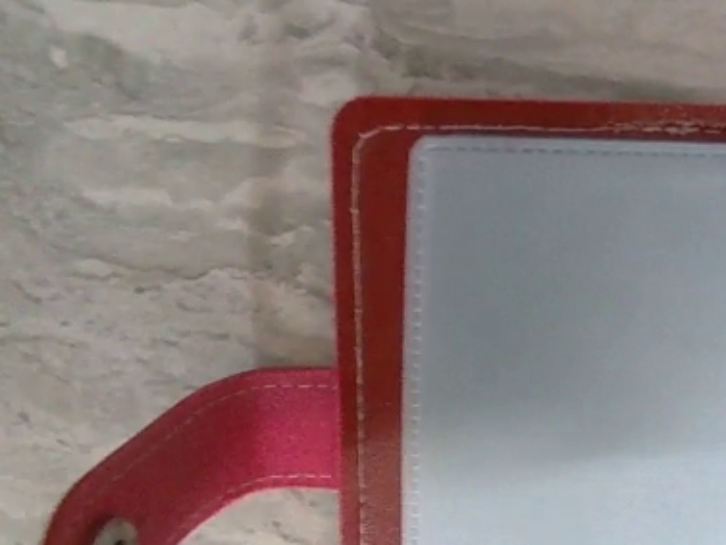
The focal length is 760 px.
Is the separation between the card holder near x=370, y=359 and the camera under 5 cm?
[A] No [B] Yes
[A]
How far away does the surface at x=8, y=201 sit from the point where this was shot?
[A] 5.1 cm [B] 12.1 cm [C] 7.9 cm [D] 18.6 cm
[B]
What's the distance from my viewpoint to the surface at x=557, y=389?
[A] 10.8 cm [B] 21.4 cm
[A]
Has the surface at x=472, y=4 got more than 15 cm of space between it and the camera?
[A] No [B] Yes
[A]
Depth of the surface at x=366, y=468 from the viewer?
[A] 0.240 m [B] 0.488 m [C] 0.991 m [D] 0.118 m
[D]
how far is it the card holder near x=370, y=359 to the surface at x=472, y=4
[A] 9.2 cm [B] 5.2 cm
[B]
